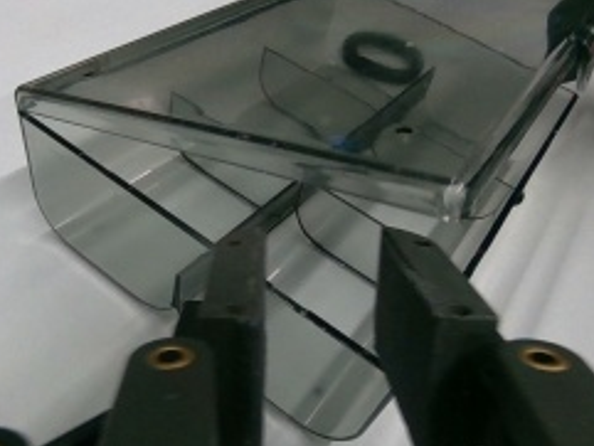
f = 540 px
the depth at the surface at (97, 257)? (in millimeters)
Approximately 163 millimeters.
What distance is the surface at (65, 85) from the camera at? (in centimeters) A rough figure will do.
About 16 centimeters from the camera.
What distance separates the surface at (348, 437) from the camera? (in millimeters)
Somewhere near 136 millimeters.
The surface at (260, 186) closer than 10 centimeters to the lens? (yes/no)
no
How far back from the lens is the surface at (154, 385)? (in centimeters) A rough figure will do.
Approximately 6 centimeters.
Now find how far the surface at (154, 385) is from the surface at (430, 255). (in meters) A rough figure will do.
That's roughly 0.05 meters.
